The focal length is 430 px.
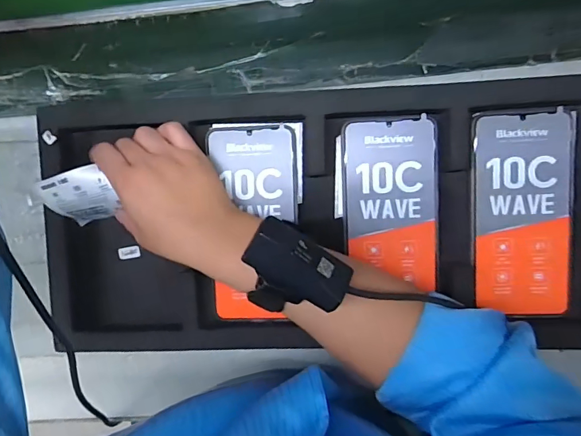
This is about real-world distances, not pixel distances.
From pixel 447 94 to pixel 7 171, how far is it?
403mm

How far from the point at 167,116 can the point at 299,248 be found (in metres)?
0.18

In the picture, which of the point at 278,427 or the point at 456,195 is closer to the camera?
the point at 278,427

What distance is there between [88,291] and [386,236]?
10.63 inches

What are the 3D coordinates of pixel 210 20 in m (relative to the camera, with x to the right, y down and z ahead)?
(-0.075, -0.183, 0.396)

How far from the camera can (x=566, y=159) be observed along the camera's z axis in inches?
14.31

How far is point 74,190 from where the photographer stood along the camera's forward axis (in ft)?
1.13

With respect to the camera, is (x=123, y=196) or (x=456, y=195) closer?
(x=123, y=196)

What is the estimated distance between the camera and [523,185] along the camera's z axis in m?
0.36

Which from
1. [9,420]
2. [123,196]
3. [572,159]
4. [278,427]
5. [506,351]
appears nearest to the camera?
[9,420]

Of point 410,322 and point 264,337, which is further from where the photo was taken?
point 264,337

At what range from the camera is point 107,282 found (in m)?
0.39

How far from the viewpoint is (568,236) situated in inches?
14.32

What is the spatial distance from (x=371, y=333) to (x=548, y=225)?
18.0 centimetres

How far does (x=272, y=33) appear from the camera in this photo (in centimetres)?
39.3

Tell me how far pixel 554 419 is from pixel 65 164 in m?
0.41

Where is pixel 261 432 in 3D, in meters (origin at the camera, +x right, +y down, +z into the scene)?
(-0.016, 0.119, 0.238)

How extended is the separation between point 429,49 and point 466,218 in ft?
0.51

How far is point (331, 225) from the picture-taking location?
15.21 inches

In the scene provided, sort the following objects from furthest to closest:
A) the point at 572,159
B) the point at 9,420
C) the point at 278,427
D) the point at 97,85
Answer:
the point at 97,85 > the point at 572,159 > the point at 278,427 > the point at 9,420

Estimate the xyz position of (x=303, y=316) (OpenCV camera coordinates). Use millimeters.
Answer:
(10, 73, 320)

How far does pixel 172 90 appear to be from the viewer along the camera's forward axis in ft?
1.31

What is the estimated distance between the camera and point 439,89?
0.36 m
